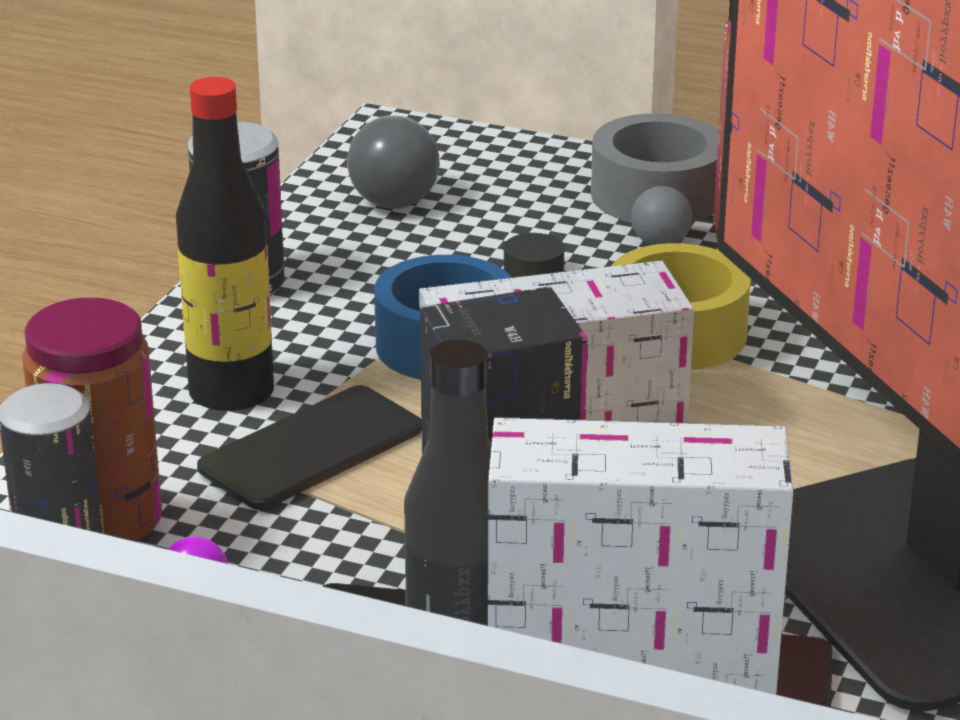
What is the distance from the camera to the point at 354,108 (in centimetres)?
301.1

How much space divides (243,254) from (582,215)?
395 millimetres

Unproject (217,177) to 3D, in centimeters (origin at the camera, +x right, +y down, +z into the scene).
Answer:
(-17.3, -12.0, 153.7)

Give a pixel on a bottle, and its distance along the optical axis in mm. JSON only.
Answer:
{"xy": [223, 261], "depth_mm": 1555}

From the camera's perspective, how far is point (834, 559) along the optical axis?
144.5cm

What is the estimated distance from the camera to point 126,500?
1453mm

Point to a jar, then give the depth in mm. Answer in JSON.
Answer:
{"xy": [116, 396], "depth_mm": 1414}

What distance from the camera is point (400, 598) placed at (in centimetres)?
141.7

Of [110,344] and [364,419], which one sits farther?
[364,419]

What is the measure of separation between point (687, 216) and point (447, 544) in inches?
24.00

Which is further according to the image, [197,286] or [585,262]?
[585,262]

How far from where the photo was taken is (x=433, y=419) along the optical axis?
1242 mm

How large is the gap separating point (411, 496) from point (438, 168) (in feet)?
2.091

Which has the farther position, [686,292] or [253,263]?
[686,292]

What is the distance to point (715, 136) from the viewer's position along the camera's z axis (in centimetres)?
188.3

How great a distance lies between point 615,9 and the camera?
9.207 ft

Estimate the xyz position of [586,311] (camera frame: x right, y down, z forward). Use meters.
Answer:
(0.071, -0.032, 1.548)

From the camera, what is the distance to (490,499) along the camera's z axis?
1.164 m

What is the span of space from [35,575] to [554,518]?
378 millimetres
